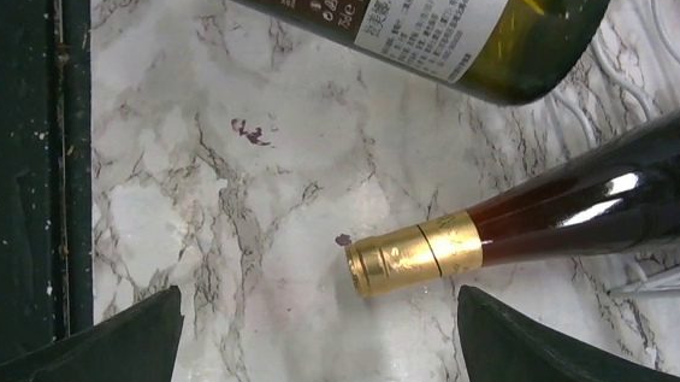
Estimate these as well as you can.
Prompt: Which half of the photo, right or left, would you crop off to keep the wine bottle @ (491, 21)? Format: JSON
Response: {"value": "left"}

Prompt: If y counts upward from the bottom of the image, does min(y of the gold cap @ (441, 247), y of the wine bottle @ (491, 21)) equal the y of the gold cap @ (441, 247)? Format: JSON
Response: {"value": "yes"}

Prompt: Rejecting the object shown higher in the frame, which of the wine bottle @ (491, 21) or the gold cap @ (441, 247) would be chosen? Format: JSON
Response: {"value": "the gold cap"}

